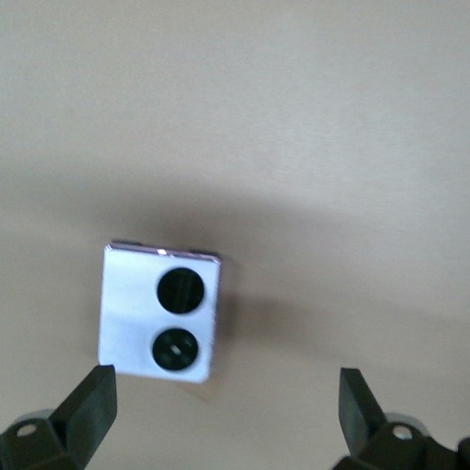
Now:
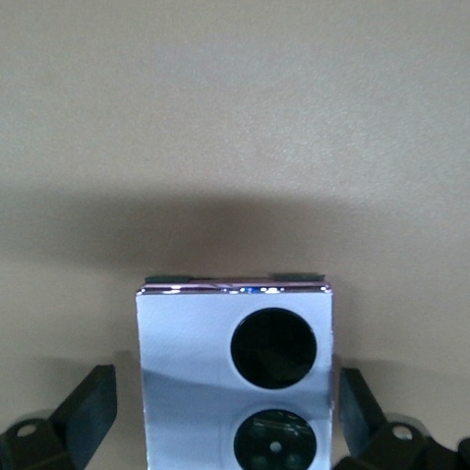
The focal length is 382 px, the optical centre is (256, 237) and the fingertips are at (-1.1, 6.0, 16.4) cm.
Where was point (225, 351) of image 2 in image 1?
[152, 288]
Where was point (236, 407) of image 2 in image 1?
[156, 324]
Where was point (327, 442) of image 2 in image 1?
[207, 352]
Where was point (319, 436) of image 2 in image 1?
[202, 347]
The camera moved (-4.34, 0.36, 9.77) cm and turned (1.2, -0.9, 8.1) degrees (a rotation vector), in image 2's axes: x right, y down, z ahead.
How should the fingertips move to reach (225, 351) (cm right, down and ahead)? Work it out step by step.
Match in image 1: (152, 288)
Lens distortion: small
Without the rotation = (152, 288) rotated by (-1.2, 0.9, -8.1) degrees = (167, 310)
Parallax in x = 167 − 225 = -58 px
Pixels from centre = 167 − 256 = -89 px
Depth = (focal length × move right − pixels from centre × move ahead) ÷ parallax = (382 × (-4.34) − (-89) × 9.77) ÷ (-58) = (-1657.88 − (-869.53)) ÷ (-58) = -788.35 ÷ (-58) = 13.6 cm
Right of the camera = (x − centre x) × depth ÷ focal length = (225 − 256) × 13.6 ÷ 382 = -1.1 cm
Down from the camera = (y − centre y) × depth ÷ focal length = (351 − 237) × 13.6 ÷ 382 = 4.1 cm
From the fingertips = (right, down, depth) − fingertips = (-1.1, 4.1, 13.6) − (-1.1, 6.0, 16.4) = (0.0, -1.9, -2.8) cm
If I closed now, would that point be between the fingertips? no
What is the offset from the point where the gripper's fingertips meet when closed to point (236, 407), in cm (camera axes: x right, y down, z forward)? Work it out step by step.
Match in image 1: (156, 324)
Lens distortion: small
Without the rotation = (156, 324) rotated by (-1.2, 0.9, -8.1) degrees = (176, 345)
Parallax in y = 345 − 407 = -62 px
Pixels from centre = 345 − 237 = 108 px
Depth = (focal length × move down − pixels from centre × move ahead) ÷ parallax = (382 × 0.36 − 108 × 9.77) ÷ (-62) = (137.52 − 1055.16) ÷ (-62) = -917.64 ÷ (-62) = 14.8 cm
Right of the camera = (x − centre x) × depth ÷ focal length = (236 − 256) × 14.8 ÷ 382 = -0.8 cm
Down from the camera = (y − centre y) × depth ÷ focal length = (407 − 237) × 14.8 ÷ 382 = 6.6 cm
From the fingertips = (right, down, depth) − fingertips = (-0.8, 6.6, 14.8) − (-1.1, 6.0, 16.4) = (0.3, 0.6, -1.6) cm
If I closed now, would that point be between the fingertips? yes
